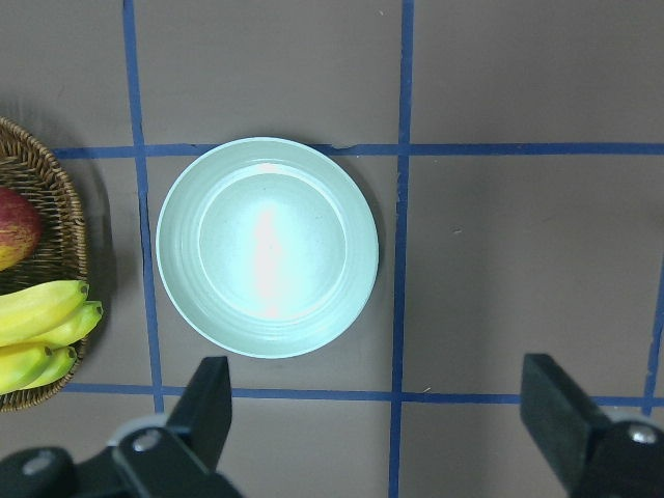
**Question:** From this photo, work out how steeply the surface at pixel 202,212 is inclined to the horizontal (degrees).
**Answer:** about 18°

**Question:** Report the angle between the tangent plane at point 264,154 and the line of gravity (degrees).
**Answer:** about 56°

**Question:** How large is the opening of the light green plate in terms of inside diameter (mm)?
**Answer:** about 177 mm

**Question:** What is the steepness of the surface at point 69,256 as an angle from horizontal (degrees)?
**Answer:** about 36°

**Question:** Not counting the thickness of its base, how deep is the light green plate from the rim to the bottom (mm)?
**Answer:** about 18 mm

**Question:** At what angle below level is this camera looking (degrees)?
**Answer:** about 78°

